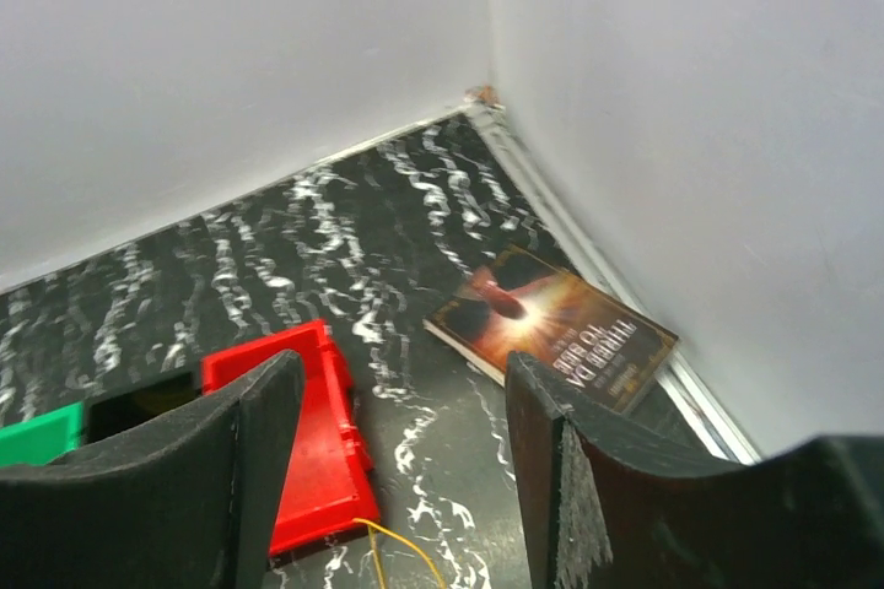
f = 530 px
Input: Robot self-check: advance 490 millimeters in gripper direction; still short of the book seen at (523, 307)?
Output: no
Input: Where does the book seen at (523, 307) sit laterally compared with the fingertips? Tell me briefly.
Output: Close to 110 millimeters right.
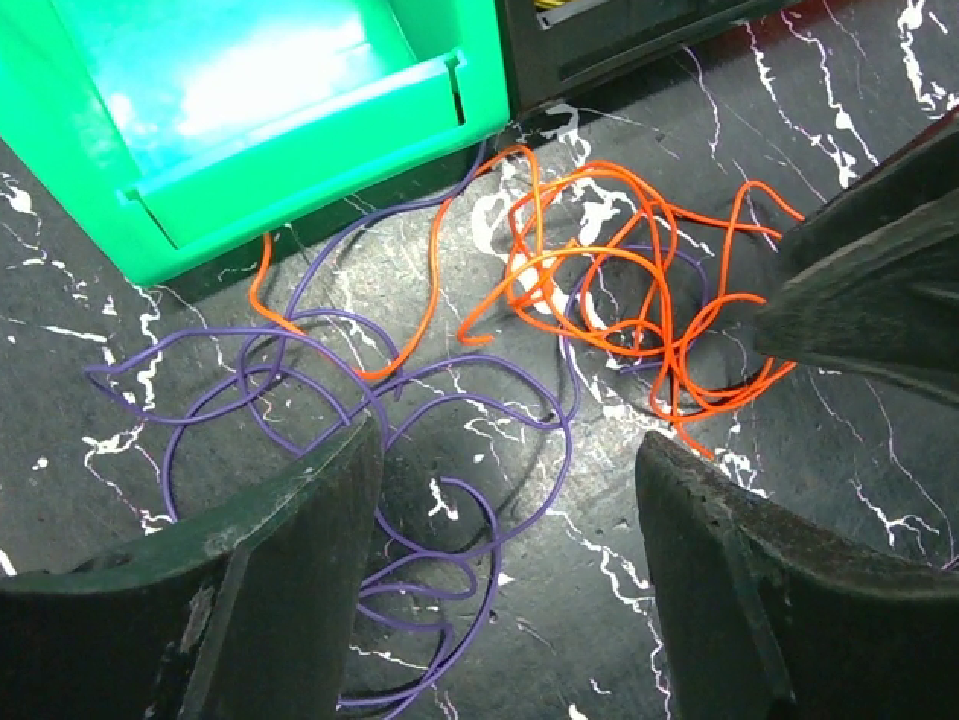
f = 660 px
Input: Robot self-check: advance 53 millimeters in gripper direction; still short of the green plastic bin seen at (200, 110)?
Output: yes
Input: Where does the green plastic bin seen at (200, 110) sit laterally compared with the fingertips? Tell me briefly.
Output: Close to 99 millimeters left.
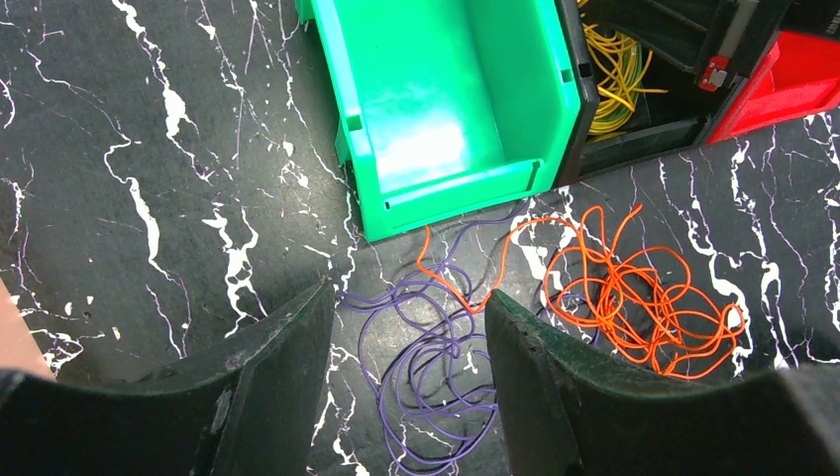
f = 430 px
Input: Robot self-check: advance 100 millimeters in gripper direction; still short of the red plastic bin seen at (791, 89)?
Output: yes
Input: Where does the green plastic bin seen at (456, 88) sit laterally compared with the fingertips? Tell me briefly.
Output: Close to 31 millimeters right.
